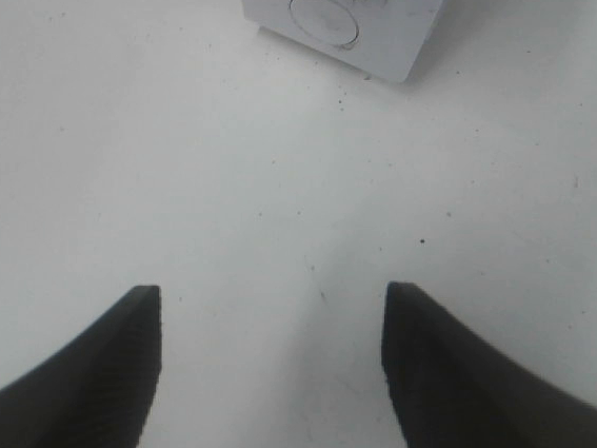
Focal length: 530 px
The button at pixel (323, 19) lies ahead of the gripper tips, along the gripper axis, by 15.2 cm.
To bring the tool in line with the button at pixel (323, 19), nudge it right.
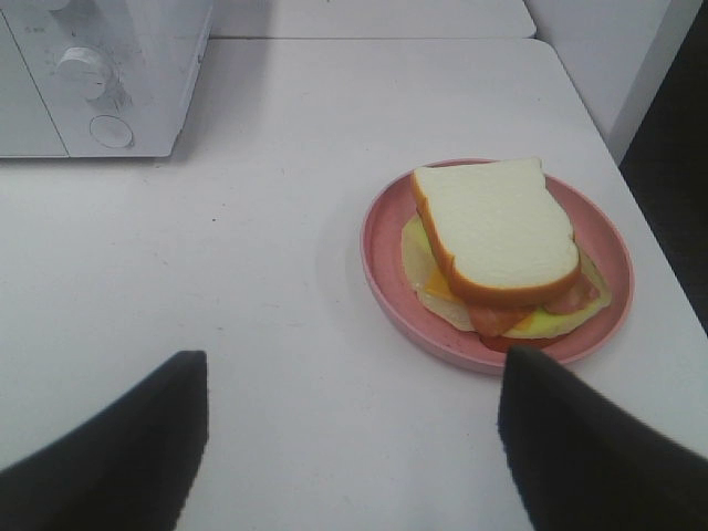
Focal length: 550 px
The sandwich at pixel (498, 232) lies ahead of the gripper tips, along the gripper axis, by 28.0 cm.
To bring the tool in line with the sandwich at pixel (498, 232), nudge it right.
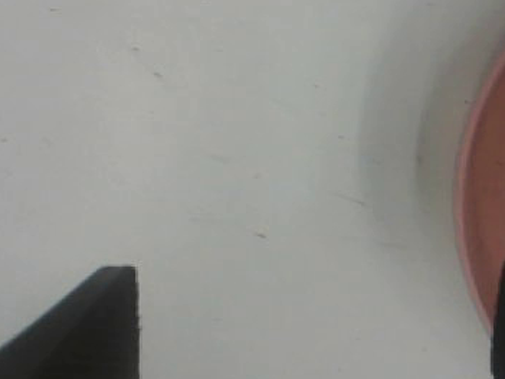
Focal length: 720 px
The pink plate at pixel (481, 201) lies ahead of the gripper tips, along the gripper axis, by 15.7 cm.
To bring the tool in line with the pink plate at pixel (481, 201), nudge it right.
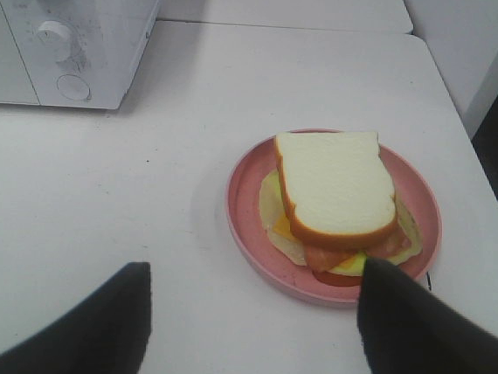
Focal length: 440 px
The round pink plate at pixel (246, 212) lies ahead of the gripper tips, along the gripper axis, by 28.8 cm.
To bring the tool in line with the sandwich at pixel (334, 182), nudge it right.
